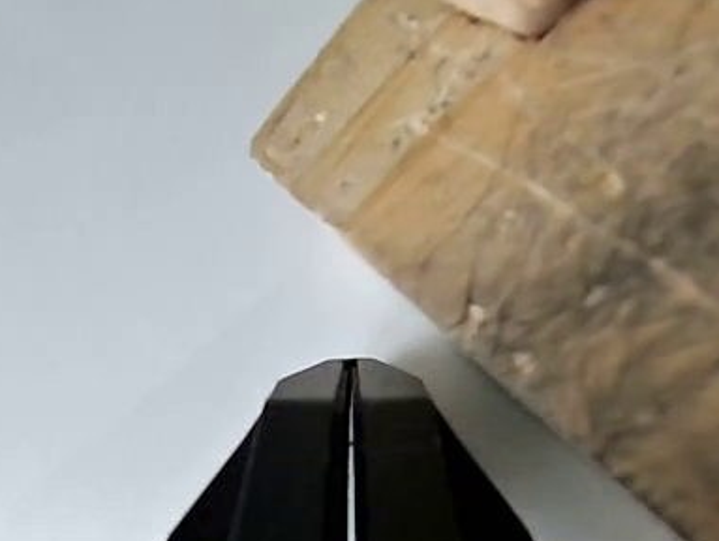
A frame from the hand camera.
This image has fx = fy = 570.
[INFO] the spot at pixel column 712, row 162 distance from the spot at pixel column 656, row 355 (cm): 2.5
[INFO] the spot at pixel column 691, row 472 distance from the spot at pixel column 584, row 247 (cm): 3.0
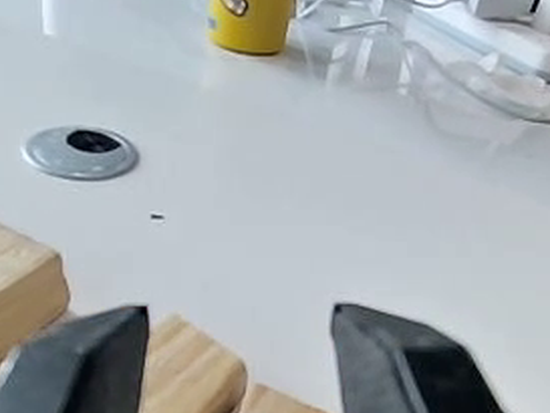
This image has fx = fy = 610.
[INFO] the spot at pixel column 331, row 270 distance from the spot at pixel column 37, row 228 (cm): 13.1
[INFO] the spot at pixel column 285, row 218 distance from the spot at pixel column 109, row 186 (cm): 8.8
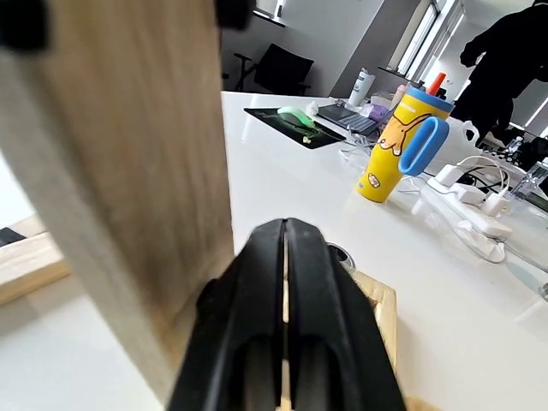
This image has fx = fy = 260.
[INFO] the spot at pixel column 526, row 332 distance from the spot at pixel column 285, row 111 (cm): 62.0
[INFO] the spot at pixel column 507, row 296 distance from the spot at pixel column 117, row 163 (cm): 49.2
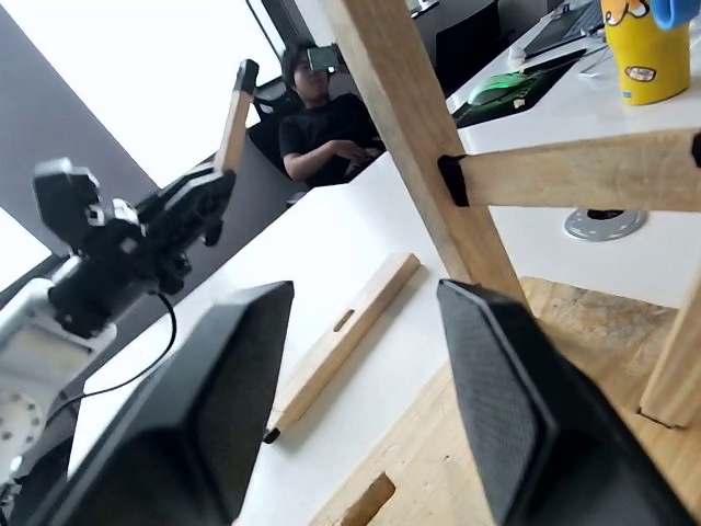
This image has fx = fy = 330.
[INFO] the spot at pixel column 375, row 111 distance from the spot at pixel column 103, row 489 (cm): 18.0
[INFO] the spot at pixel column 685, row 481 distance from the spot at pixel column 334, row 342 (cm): 24.5
